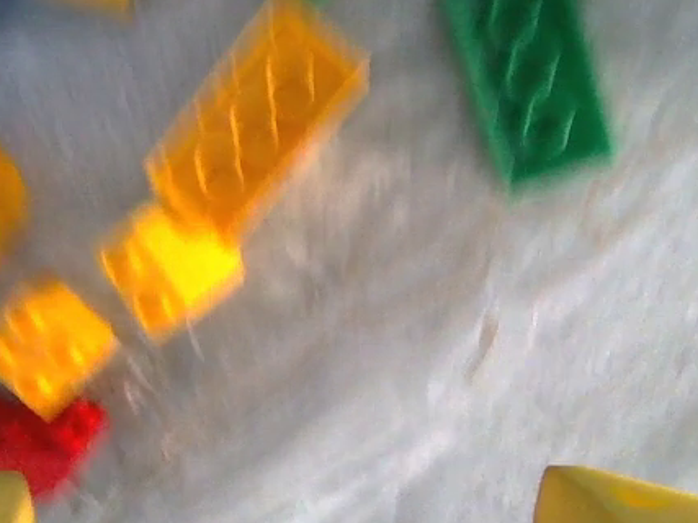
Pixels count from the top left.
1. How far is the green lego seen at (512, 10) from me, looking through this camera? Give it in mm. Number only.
171
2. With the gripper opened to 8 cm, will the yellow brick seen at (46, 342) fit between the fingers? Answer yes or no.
Yes.
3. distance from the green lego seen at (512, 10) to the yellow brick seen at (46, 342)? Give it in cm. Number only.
17
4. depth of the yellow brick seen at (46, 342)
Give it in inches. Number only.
8
